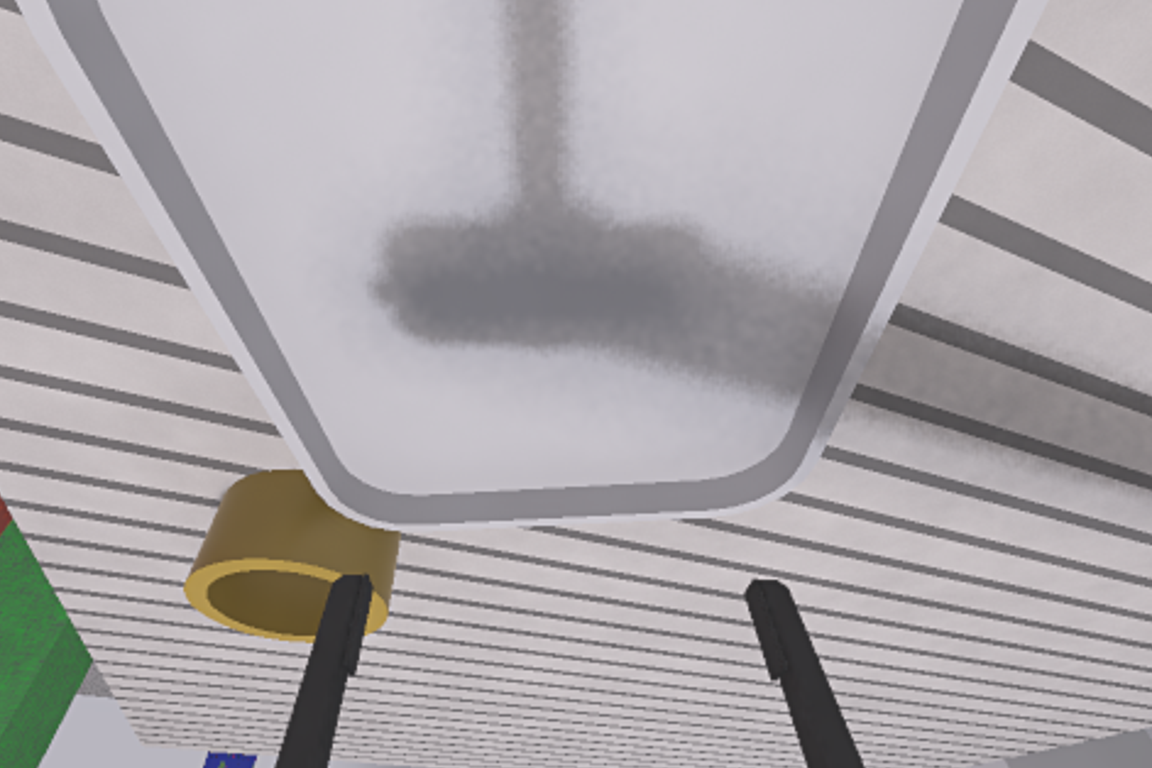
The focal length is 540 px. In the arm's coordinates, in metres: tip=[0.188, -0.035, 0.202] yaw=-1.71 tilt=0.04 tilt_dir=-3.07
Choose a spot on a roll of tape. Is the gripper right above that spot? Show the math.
Roll of tape: at (289, 539)
Going straight down, the gripper lands at: (542, 299)
Error right in the image ≈ -0.109 m
Error up in the image ≈ -0.104 m
Image right, in the arm's axes = (cos(yaw), sin(yaw)) = (cos(-1.71), sin(-1.71)) = (-0.139, -0.990)
Image up, in the arm's axes = (-sin(yaw), cos(yaw)) = (0.990, -0.139)
Move = error right × image right + error up × image up = -0.109 × (-0.139, -0.990) + (-0.104) × (0.990, -0.139) = (-0.088, 0.122) m
New position = tip + move = (0.188, -0.035) + (-0.088, 0.122) = (0.100, 0.087) m
Length of the move = √((-0.088)² + 0.122²) = 0.150 m
Lined up (within 0.02 m)? 0.150 ≥ 0.02, so no
